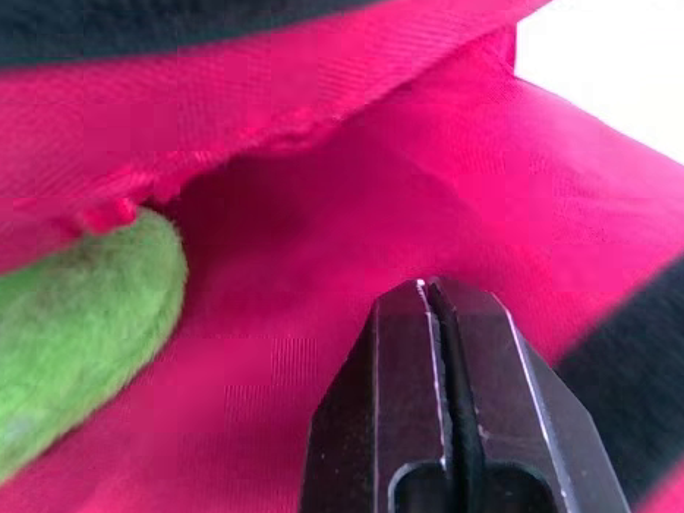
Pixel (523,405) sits 0.061 m from the camera.
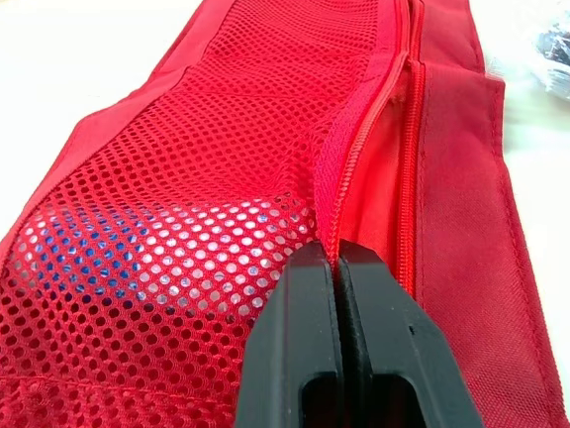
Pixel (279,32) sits 0.197 m from the camera.
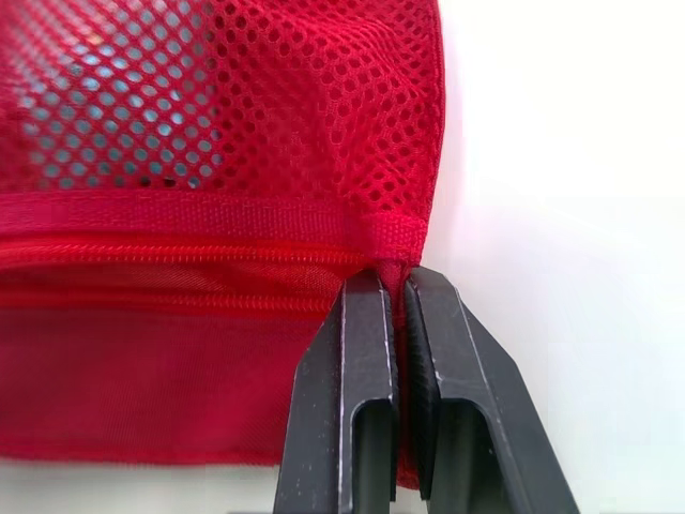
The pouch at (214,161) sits 0.103 m from the camera.
